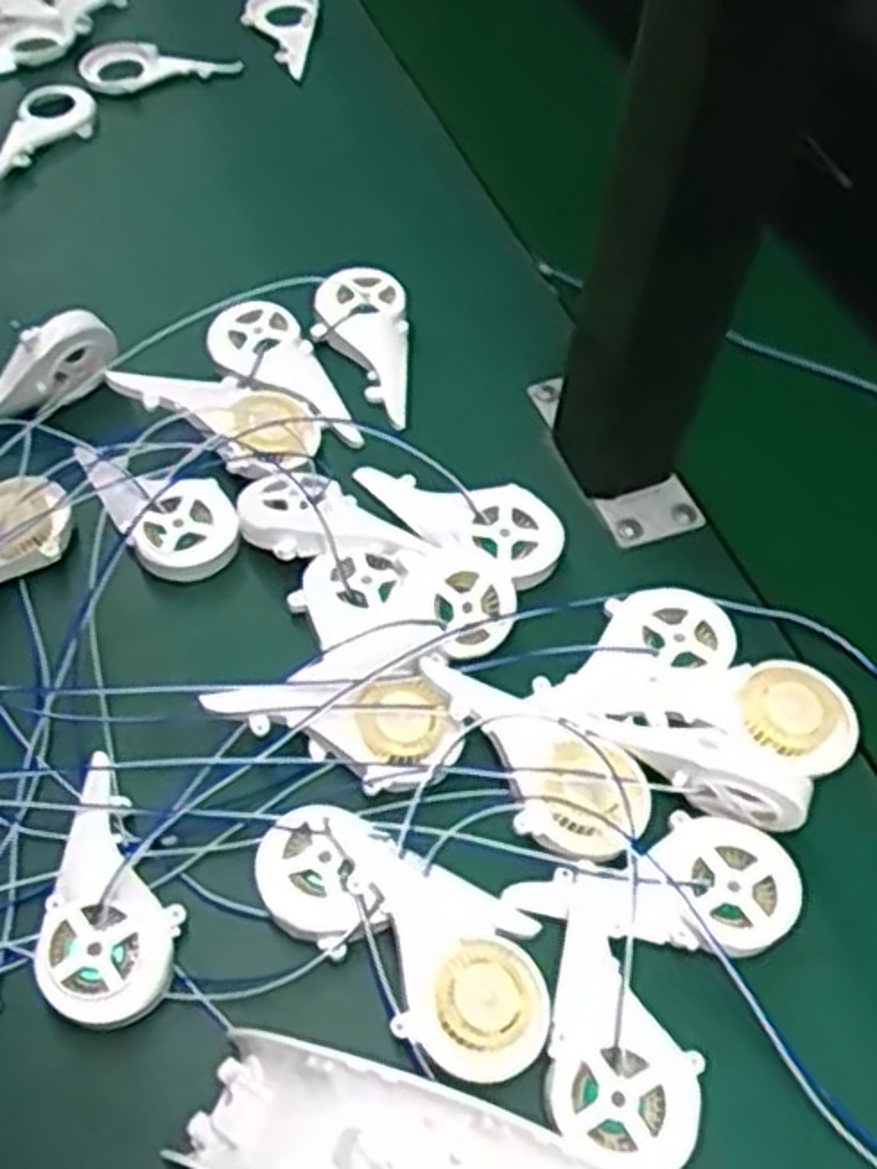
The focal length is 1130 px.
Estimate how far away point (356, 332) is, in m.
0.54
